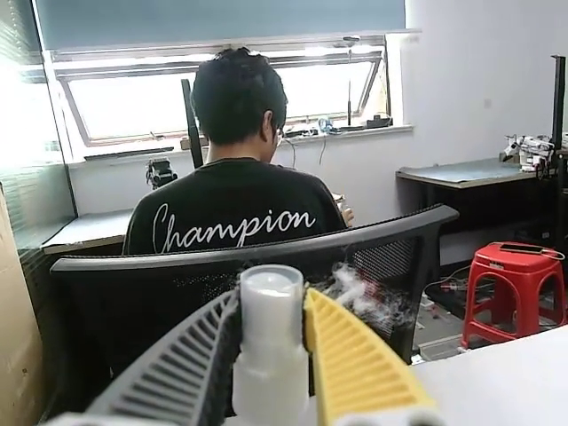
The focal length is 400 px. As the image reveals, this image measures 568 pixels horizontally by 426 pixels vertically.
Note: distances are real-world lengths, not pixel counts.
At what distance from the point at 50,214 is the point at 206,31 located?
1.092m

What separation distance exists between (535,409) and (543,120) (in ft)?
7.897

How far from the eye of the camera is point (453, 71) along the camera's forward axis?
7.242ft

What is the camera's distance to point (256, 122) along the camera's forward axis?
29.81 inches

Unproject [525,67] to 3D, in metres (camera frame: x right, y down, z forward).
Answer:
(1.351, -0.821, 2.253)

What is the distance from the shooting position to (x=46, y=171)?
1729mm

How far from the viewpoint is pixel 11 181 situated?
1400 millimetres

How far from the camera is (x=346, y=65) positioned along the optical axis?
217.5cm

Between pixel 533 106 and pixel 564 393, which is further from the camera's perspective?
pixel 533 106

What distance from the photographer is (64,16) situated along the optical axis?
1813 mm

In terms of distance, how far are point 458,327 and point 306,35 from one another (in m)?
1.535

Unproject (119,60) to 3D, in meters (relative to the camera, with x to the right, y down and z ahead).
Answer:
(-0.783, -0.724, 1.900)

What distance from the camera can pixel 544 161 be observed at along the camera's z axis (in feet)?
5.942

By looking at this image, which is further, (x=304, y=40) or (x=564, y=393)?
(x=304, y=40)

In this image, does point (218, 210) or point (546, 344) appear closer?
point (546, 344)

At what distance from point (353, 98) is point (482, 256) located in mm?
1121

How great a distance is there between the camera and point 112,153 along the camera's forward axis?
6.399ft

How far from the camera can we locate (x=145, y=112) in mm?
2020

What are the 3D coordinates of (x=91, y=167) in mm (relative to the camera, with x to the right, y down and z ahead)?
(-930, -225, 1935)

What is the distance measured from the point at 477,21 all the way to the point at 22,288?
2429 millimetres

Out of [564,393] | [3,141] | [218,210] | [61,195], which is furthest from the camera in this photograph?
[61,195]

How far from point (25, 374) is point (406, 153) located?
1978 millimetres

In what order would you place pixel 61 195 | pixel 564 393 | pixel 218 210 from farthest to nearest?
1. pixel 61 195
2. pixel 218 210
3. pixel 564 393
